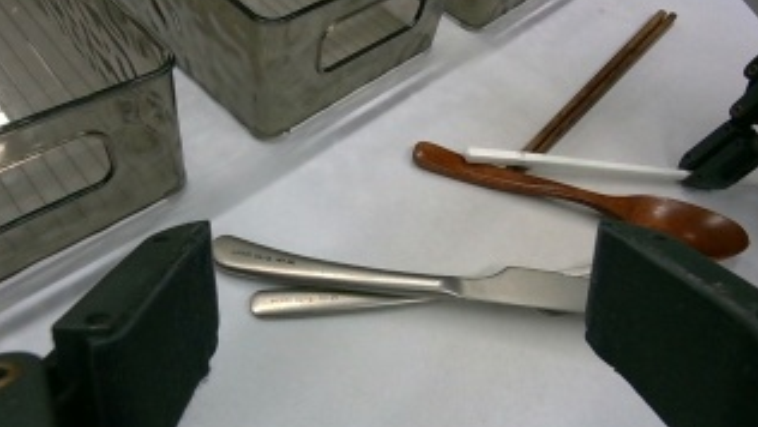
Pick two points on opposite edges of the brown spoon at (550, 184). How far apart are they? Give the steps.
Physical size ≈ 18.0 cm
Edge pixels: (418, 144), (746, 244)
Apparent size = √((746 - 418)² + (244 - 144)²) = 343 px
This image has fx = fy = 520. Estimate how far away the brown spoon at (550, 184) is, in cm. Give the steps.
Depth = focal length × physical size / apparent size = 520 × 18.0 / 343 = 27.3 cm
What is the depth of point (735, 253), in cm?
26.9
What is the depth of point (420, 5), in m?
0.305
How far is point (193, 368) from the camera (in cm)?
8.9
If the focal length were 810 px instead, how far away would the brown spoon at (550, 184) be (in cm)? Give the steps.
Depth = focal length × physical size / apparent size = 810 × 18.0 / 343 = 42.5 cm
